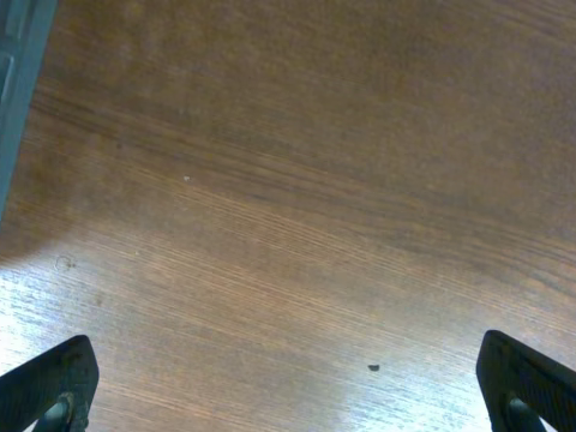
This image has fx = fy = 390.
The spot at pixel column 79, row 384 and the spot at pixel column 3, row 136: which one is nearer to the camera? spot at pixel column 79, row 384
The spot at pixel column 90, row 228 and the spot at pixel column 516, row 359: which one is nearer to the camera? spot at pixel column 516, row 359
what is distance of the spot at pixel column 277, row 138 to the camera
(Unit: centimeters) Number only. 28
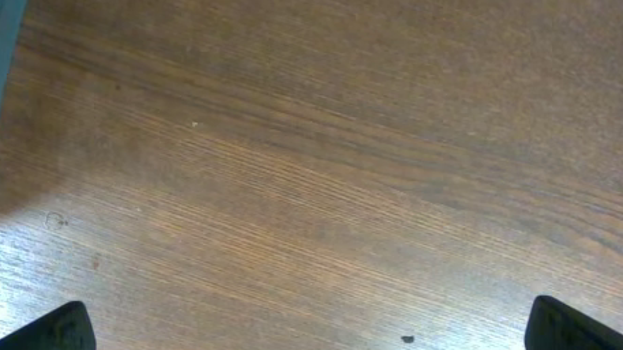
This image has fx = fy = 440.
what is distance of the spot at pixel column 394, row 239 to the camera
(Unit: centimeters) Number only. 29
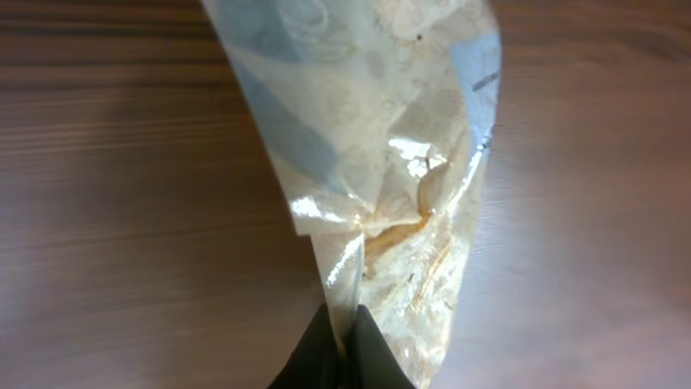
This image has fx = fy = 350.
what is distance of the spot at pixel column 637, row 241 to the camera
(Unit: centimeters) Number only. 25
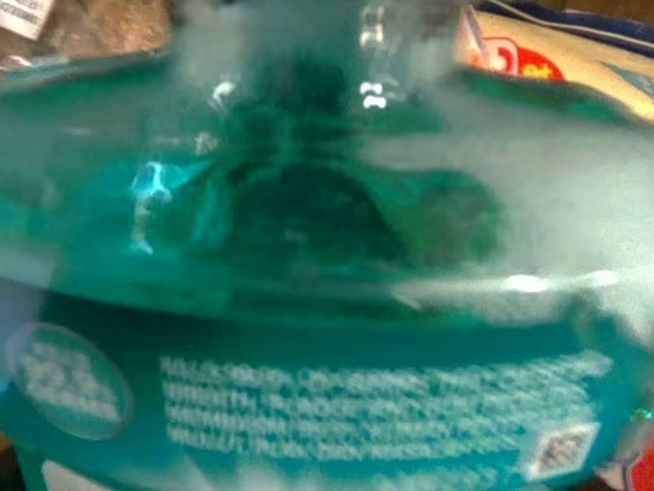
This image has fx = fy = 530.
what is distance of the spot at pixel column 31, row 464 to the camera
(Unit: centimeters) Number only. 6
